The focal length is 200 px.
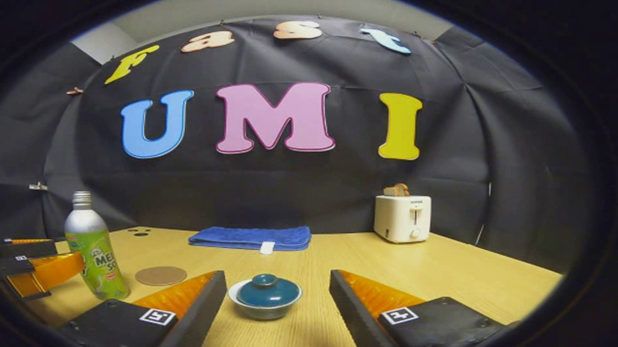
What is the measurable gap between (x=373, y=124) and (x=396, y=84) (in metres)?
0.25

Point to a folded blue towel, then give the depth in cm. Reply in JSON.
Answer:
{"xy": [251, 237], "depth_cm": 51.4}

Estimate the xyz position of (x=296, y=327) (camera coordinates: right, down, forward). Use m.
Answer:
(-0.005, 0.180, 0.145)

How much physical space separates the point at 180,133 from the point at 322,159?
18.38 inches

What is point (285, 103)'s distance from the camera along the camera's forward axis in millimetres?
567

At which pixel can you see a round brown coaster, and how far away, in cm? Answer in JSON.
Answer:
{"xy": [160, 275], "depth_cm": 21.4}

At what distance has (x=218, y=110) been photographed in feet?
1.77

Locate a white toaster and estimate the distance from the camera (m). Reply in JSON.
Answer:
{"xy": [402, 217], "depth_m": 0.484}

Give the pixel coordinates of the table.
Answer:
(446, 271)

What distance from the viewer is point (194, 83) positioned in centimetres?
51.3

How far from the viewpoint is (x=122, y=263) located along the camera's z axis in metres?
0.21

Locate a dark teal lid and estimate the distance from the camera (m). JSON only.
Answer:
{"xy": [265, 295], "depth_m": 0.154}

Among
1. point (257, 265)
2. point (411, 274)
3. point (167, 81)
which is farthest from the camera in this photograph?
point (167, 81)

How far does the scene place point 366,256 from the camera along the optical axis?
0.41m

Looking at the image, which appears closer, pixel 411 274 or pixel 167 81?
pixel 411 274

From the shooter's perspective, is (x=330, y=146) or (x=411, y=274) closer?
(x=411, y=274)

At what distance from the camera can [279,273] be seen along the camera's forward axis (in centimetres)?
30.8

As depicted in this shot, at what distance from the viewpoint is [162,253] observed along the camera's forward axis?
0.33 m

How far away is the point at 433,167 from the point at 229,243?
0.75 metres

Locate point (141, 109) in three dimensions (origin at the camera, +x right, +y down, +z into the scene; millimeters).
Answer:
(-583, -321, 475)

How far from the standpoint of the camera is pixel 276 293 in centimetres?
15.9

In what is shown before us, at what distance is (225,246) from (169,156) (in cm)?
39.4
